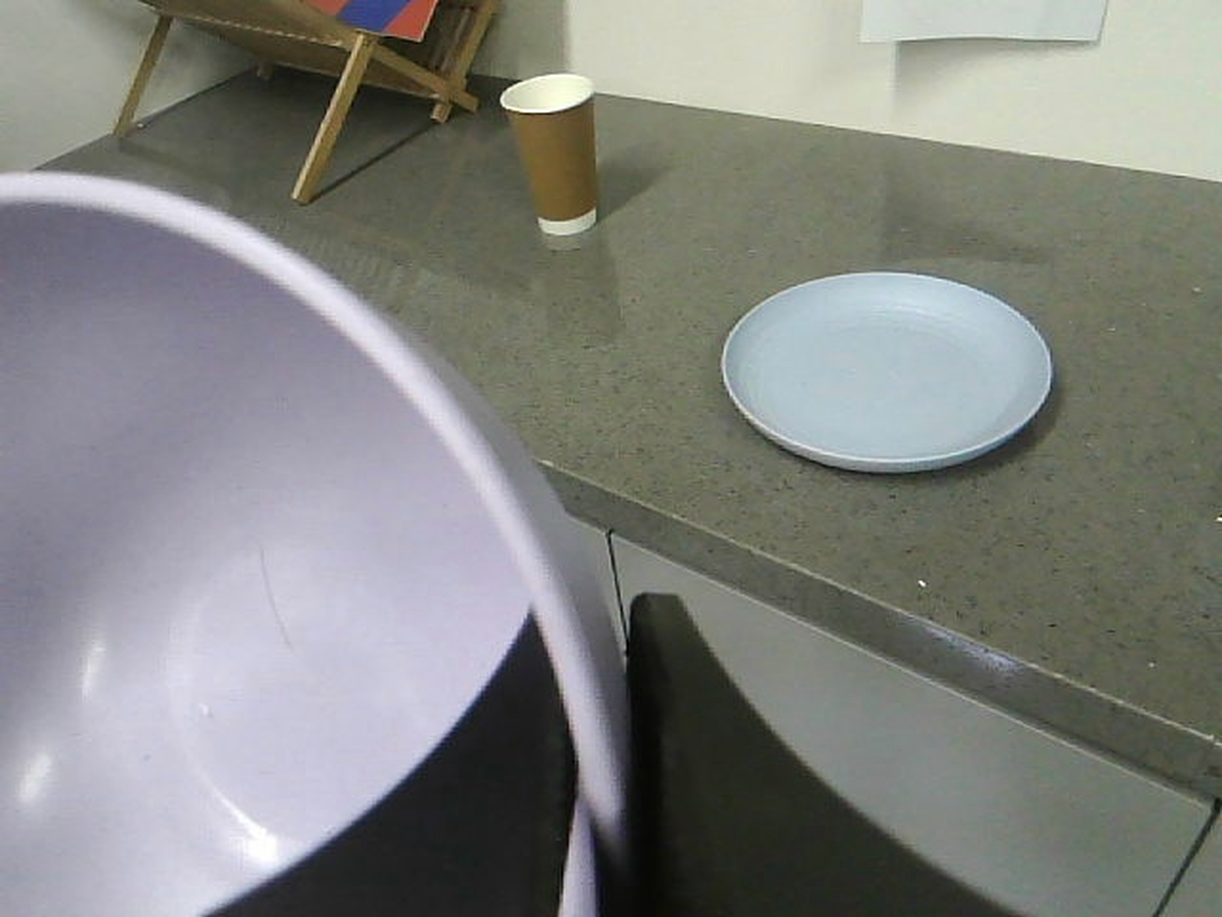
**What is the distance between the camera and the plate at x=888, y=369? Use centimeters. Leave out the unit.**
69.9

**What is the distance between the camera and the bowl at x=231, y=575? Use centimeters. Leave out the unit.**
15.8

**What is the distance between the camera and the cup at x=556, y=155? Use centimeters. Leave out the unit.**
87.9

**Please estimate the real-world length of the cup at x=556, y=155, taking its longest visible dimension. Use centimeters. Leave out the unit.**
15.2

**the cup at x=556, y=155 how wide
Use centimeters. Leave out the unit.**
7.3

